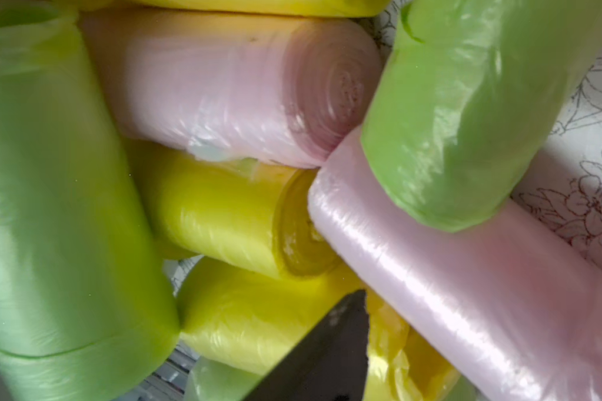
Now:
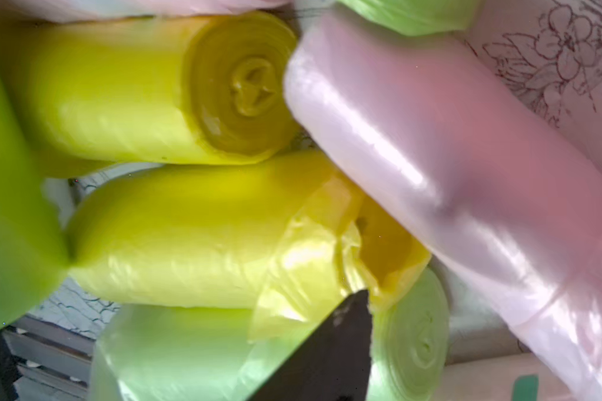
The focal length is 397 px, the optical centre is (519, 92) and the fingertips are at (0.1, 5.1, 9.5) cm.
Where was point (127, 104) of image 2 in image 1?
[229, 229]
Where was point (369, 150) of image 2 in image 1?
[409, 293]
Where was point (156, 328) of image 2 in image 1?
[237, 377]
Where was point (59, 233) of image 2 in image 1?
[173, 304]
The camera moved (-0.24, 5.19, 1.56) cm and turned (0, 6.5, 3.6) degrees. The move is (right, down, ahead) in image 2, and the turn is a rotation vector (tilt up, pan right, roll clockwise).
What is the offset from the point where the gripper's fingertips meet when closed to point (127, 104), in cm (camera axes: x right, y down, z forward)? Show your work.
Same point in image 1: (229, 229)
Lens distortion: small
Without the rotation = (229, 229) rotated by (0, -6.5, -3.6) degrees = (164, 263)
Shift in y = 263 - 104 = 159 px
Pixels from centre = 263 - 92 = 171 px
Depth = (focal length * move down - pixels from centre * move ahead) / shift = (397 * 5.19 - 171 * 1.56) / 159 = (2060.43 - 266.76) / 159 = 1793.67 / 159 = 11.3 cm
Right of the camera = (x - centre x) * depth / focal length = (127 - 519) * 11.3 / 397 = -11.2 cm
Down from the camera = (y - centre y) * depth / focal length = (104 - 92) * 11.3 / 397 = 0.3 cm
Offset = (right, down, depth) - fingertips = (-11.2, 0.3, 11.3) - (0.1, 5.1, 9.5) = (-11.3, -4.8, 1.8) cm
Is that point where the fingertips would close? no
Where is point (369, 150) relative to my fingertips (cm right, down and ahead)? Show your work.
Same point in image 1: (409, 293)
Lens distortion: small
Without the rotation = (409, 293) rotated by (0, -6.5, -3.6) degrees = (372, 309)
Shift in y = 309 - 150 = 159 px
Pixels from centre = 309 - 92 = 217 px
Depth = (focal length * move down - pixels from centre * move ahead) / shift = (397 * 5.19 - 217 * 1.56) / 159 = (2060.43 - 338.52) / 159 = 1721.91 / 159 = 10.8 cm
Right of the camera = (x - centre x) * depth / focal length = (369 - 519) * 10.8 / 397 = -4.1 cm
Down from the camera = (y - centre y) * depth / focal length = (150 - 92) * 10.8 / 397 = 1.6 cm
Offset = (right, down, depth) - fingertips = (-4.1, 1.6, 10.8) - (0.1, 5.1, 9.5) = (-4.2, -3.5, 1.3) cm
Is that point where the fingertips would close? no
